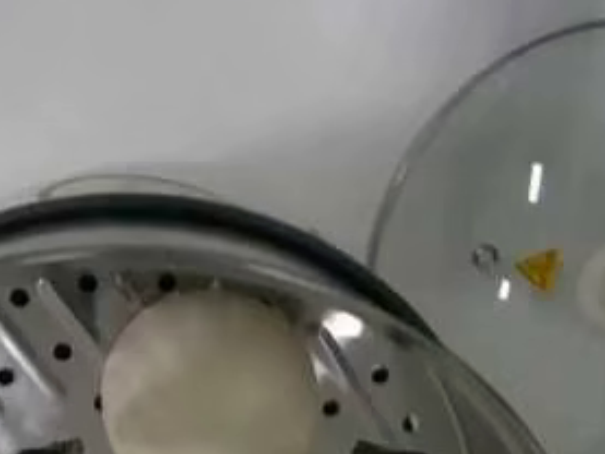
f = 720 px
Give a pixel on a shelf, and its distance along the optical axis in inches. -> shelf not found
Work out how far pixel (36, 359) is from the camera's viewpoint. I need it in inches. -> 9.6
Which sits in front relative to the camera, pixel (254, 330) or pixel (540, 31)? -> pixel (254, 330)
